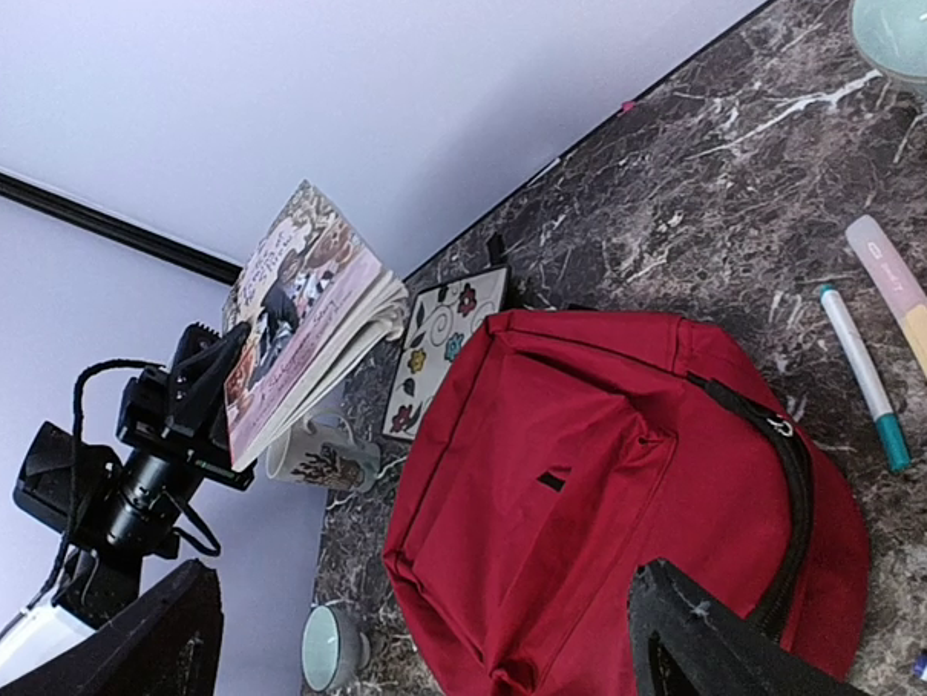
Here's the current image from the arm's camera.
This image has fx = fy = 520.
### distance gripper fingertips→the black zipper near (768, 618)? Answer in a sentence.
The black zipper near (768, 618) is 6.3 in away.

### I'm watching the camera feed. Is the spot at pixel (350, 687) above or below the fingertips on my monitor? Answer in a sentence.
The spot at pixel (350, 687) appears below the fingertips in the frame.

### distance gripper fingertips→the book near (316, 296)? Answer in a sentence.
The book near (316, 296) is 7.8 in away.

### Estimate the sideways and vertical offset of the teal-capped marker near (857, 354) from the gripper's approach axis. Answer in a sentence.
Move 9.8 in right and 1.0 in down.

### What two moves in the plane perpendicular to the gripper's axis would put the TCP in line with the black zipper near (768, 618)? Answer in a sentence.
Go 5.3 in right and 3.2 in down.

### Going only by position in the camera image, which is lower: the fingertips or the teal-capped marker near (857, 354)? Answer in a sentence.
The fingertips are lower in the camera image.

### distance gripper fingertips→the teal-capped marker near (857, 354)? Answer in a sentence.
The teal-capped marker near (857, 354) is 11.3 in away.

